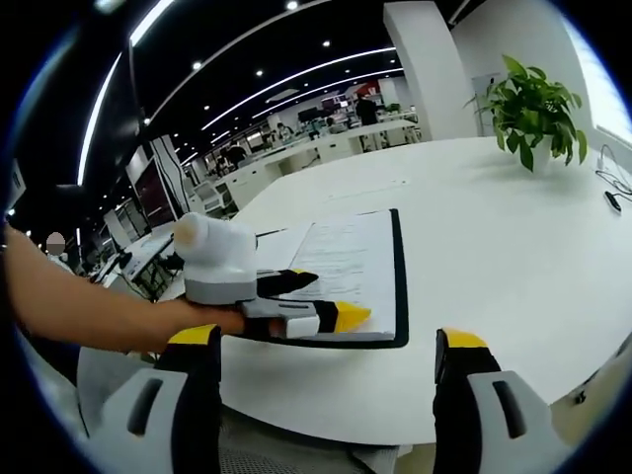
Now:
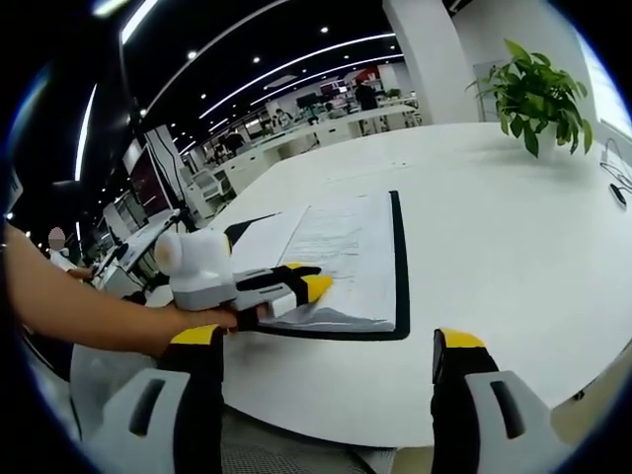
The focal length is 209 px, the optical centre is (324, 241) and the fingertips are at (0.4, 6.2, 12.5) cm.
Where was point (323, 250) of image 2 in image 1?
[327, 264]
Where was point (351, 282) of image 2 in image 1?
[355, 295]
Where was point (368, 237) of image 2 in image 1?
[370, 252]
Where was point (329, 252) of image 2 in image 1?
[333, 266]
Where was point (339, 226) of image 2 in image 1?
[342, 242]
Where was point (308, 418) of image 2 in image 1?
[311, 418]
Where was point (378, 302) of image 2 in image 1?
[379, 314]
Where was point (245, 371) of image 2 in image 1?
[248, 375]
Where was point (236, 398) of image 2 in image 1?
[237, 401]
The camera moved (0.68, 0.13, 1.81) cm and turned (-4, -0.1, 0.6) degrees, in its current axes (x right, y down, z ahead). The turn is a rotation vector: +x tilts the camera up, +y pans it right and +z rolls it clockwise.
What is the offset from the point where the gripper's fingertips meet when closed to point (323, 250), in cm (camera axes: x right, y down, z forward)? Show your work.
Same point in image 1: (327, 264)
Lens distortion: small
Corrected for the turn = (327, 264) rotated by (4, 0.1, -0.6) degrees = (328, 249)
Parallax in x = 328 − 323 = 5 px, too small to triangulate
Estimated depth ≈ 32.4 cm
Right of the camera = (x − centre x) × depth ÷ focal length = (323 − 324) × 32.4 ÷ 209 = -0.2 cm
Down from the camera = (y − centre y) × depth ÷ focal length = (250 − 241) × 32.4 ÷ 209 = 1.4 cm
From the fingertips = (right, down, depth) − fingertips = (-0.2, 1.4, 32.4) − (0.4, 6.2, 12.5) = (-0.6, -4.8, 19.9) cm
Would the fingertips close on that exact spot? no
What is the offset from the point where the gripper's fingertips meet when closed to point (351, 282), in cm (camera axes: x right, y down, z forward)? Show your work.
Same point in image 1: (355, 295)
Lens distortion: small
Corrected for the turn = (355, 295) rotated by (4, 0.1, -0.6) degrees = (355, 279)
Parallax in x = 355 − 351 = 4 px, too small to triangulate
Estimated depth ≈ 25.0 cm
Right of the camera = (x − centre x) × depth ÷ focal length = (351 − 324) × 25.0 ÷ 209 = 3.2 cm
Down from the camera = (y − centre y) × depth ÷ focal length = (282 − 241) × 25.0 ÷ 209 = 4.9 cm
From the fingertips = (right, down, depth) − fingertips = (3.2, 4.9, 25.0) − (0.4, 6.2, 12.5) = (2.8, -1.3, 12.5) cm
Would the fingertips close on that exact spot? no
